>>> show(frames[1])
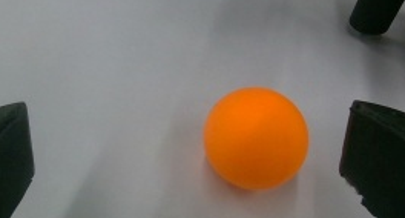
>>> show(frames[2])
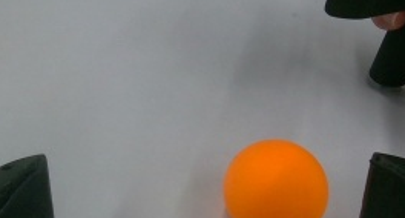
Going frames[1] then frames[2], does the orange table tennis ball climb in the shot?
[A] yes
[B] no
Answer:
B
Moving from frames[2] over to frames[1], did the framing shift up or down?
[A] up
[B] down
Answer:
B
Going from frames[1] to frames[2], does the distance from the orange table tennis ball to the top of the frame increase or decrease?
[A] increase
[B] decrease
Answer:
A
